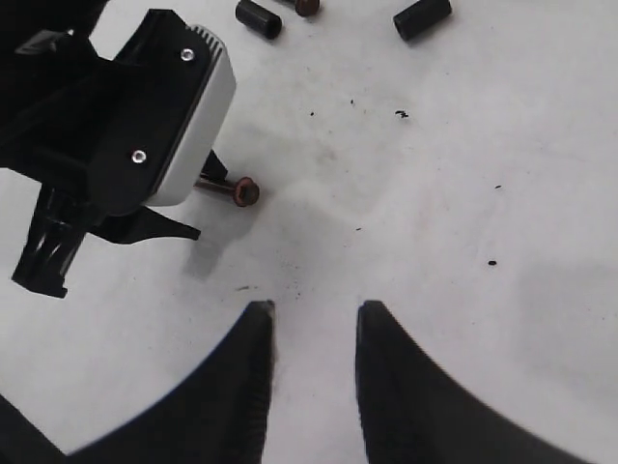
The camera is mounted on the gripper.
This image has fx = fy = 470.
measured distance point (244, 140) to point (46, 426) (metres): 0.237
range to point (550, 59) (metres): 0.289
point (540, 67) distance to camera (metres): 0.290
